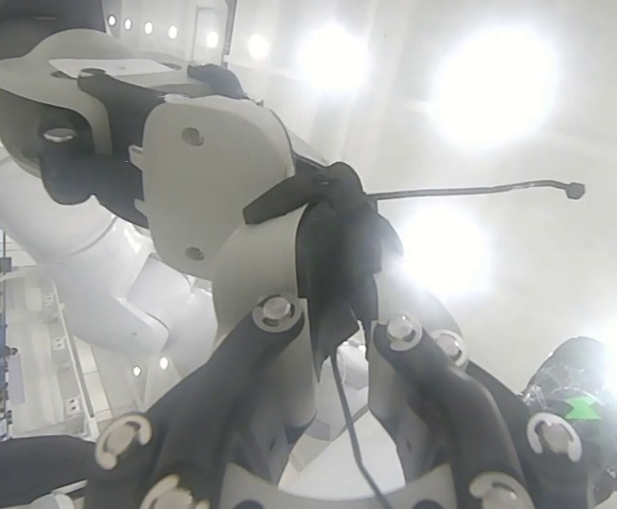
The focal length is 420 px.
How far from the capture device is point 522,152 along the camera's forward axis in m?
4.199

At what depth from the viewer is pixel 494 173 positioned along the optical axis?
4403 millimetres

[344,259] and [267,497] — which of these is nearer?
[267,497]

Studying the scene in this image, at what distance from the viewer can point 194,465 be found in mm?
71

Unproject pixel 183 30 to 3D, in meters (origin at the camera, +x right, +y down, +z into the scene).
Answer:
(-1.877, -3.484, 6.478)

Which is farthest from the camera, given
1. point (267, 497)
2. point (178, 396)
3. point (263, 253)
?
point (263, 253)

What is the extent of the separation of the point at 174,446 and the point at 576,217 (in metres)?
4.808

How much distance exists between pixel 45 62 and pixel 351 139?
5.593 m

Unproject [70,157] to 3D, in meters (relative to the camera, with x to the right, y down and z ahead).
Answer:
(-0.073, -0.031, 0.139)

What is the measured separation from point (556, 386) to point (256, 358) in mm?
629

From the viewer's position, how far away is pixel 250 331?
0.306 ft

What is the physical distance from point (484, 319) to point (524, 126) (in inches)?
85.17

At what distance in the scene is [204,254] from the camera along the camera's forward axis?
15.0cm

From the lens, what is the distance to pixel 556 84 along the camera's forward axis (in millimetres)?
3893

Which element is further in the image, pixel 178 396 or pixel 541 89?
pixel 541 89

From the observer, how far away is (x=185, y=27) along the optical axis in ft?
21.209

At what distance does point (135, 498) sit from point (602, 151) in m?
4.778

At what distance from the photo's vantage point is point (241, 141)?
127 millimetres

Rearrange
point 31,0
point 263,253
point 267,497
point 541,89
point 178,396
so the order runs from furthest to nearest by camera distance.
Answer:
point 541,89
point 31,0
point 263,253
point 178,396
point 267,497

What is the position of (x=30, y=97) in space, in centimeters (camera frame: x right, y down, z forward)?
(-8.8, -5.1, 14.2)

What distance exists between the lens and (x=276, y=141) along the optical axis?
12.7 centimetres

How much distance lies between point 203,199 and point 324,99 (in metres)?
5.928

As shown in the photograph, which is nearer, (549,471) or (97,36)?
(549,471)
